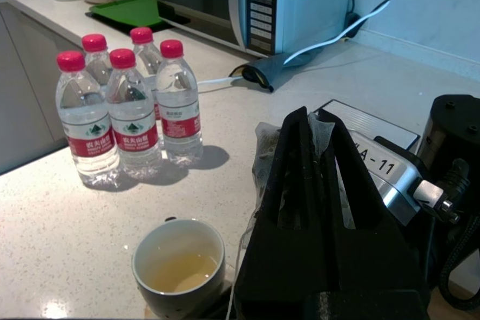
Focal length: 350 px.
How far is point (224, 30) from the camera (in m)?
0.922
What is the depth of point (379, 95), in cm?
82.4
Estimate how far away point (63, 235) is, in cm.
47.7
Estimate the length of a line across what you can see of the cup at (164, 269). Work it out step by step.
Real size ≈ 8.8 cm
Edges: (133, 269), (224, 269)
Apparent size = 224 - 133 = 91 px
